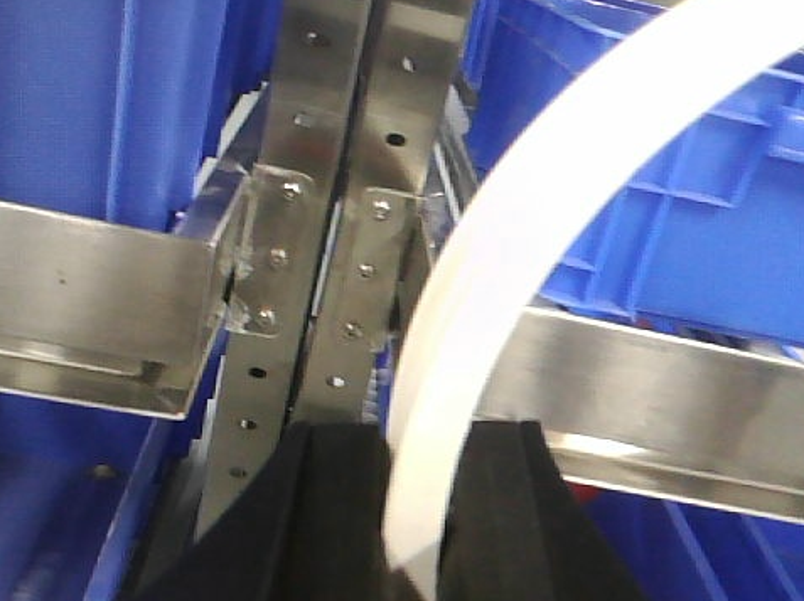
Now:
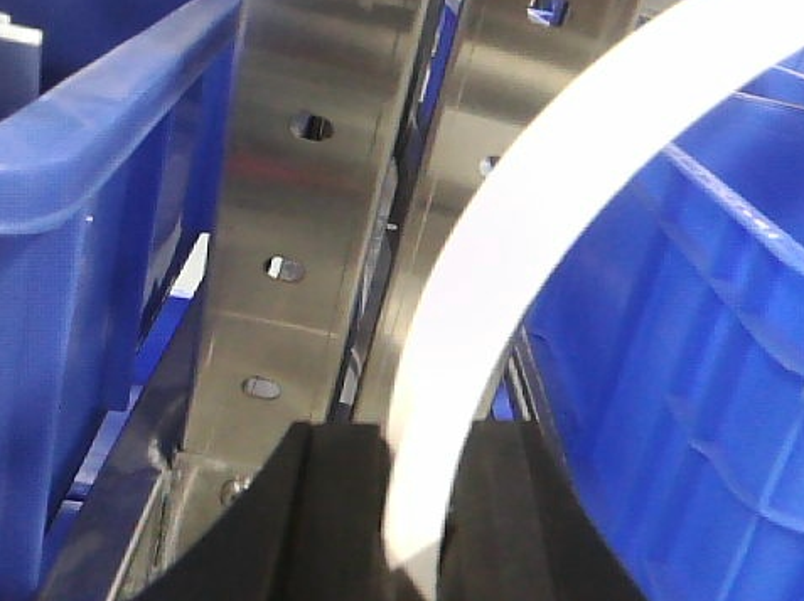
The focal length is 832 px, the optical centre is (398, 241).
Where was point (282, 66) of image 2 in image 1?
out of view
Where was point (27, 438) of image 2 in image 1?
[198, 103]
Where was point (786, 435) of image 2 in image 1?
hidden
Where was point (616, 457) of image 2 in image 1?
hidden
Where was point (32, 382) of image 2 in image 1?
[202, 69]
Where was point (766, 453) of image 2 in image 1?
hidden
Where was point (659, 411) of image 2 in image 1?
hidden
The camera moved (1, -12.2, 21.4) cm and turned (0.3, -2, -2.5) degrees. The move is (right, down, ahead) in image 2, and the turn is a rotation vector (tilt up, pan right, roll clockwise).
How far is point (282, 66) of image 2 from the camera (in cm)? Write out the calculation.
Same point in image 1: out of view, so can't triangulate
Depth by eye ≈ 23.1 cm
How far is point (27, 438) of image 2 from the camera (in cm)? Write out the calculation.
Same point in image 1: (198, 103)
Lens distortion: small
With the camera's turn undone = (198, 103) rotated by (-0.3, 2, 2.5) degrees = (235, 101)
Parallax in y = 101 − 438 = -337 px
Pixels from centre = 101 − 241 = -140 px
Depth = (focal length × move down − pixels from centre × move ahead) ÷ parallax = (832 × (-12.2) − (-140) × 21.4) ÷ (-337) = (-10150.4 − (-2996)) ÷ (-337) = -7154.4 ÷ (-337) = 21.2 cm
